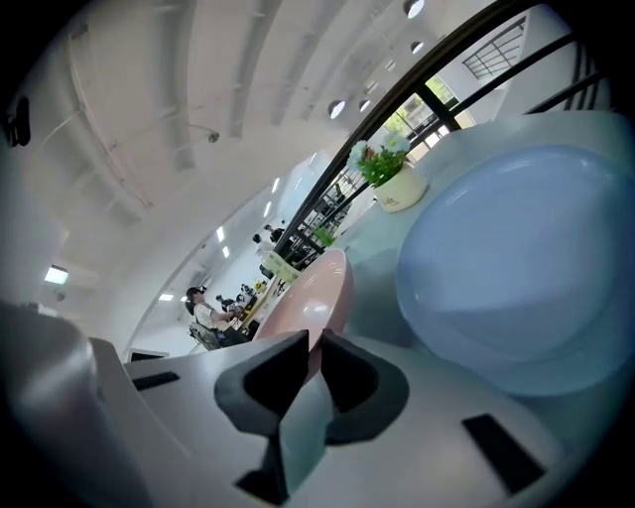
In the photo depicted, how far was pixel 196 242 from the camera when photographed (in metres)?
2.14

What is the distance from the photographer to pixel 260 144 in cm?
308.6

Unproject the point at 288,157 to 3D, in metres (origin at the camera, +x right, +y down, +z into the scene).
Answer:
(-0.754, -2.665, 3.486)

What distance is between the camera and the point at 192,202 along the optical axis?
2.17 meters

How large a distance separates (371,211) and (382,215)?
10.3cm

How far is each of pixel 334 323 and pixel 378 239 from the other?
0.872 ft

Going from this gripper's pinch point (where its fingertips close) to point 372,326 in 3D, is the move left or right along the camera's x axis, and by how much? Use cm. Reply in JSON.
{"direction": "right", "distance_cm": 8.1}

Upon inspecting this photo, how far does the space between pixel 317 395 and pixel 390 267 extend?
0.736ft

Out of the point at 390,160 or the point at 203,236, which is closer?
the point at 390,160

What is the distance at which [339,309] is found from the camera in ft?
0.39

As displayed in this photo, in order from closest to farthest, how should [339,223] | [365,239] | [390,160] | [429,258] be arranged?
[429,258] → [390,160] → [365,239] → [339,223]

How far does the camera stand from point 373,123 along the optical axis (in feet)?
1.64

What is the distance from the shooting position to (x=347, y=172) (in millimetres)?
4744

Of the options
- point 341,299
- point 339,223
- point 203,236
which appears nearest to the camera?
point 341,299

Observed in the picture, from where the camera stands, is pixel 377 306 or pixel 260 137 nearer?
pixel 377 306

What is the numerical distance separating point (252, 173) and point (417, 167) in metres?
3.43

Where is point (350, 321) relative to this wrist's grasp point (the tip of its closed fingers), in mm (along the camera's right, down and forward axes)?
(61, 49, 120)

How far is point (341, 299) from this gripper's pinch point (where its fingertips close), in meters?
0.04

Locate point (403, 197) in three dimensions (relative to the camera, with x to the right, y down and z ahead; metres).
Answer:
(0.195, -0.136, 0.299)

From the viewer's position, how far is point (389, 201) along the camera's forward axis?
33.7 centimetres

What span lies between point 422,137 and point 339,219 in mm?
3649

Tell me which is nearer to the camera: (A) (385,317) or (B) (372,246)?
(A) (385,317)

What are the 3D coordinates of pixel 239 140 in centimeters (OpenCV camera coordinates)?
(-184.0, -281.4, 280.2)

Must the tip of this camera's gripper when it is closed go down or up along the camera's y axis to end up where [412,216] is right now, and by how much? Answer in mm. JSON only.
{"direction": "up", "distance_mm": 137}

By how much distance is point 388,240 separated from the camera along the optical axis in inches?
11.45

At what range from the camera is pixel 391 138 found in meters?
0.21

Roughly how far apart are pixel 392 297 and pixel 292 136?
5.01 meters
